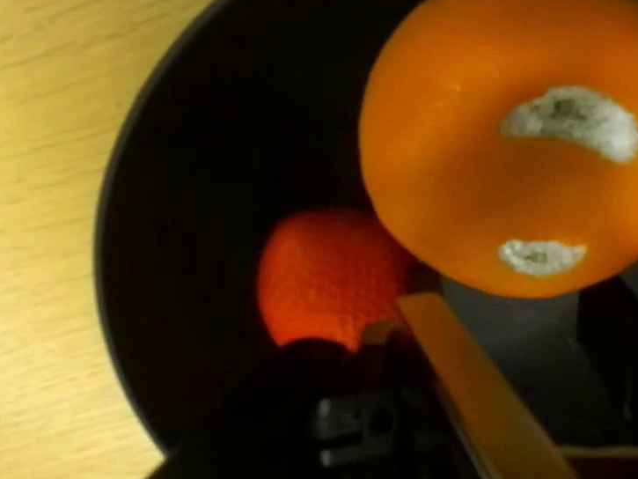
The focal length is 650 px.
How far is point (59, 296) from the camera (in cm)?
22.3
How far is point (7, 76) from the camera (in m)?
0.190
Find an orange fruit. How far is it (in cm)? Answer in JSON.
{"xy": [465, 159], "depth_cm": 12.4}
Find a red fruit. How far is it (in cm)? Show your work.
Location: (323, 278)
Opposite edges: (258, 273), (408, 284)
Size in the image = sqrt((408 - 258)**2 + (284 - 273)**2) = 150 px
Real size ~ 4.1 cm
Distance = focal length * real size / size in the image = 650 * 4.1 / 150 = 17.8 cm
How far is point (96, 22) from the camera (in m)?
0.182
